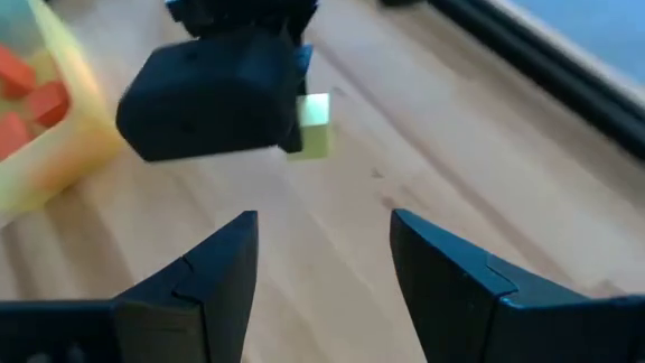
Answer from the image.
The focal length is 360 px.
Operator: Relative to the gripper in the camera image, which side does the orange block at pixel (9, 135) leave unoccupied, left or right?
a. right b. left
Robot: a. right
Operator: Hand placement for shoving the orange brick at pixel (48, 100) toward the gripper: right or left side of it, from the camera's view?
a. left b. right
Robot: a. left
